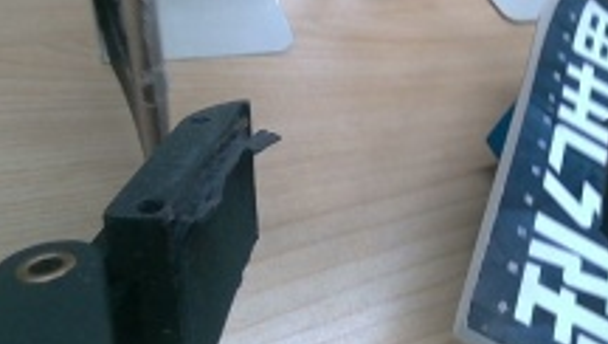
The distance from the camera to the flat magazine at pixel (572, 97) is 9 inches.
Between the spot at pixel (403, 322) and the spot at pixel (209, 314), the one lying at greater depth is the spot at pixel (403, 322).
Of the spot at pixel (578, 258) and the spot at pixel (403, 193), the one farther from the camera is the spot at pixel (403, 193).
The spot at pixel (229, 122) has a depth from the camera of 4 inches.
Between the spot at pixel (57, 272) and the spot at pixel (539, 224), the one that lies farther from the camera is the spot at pixel (539, 224).
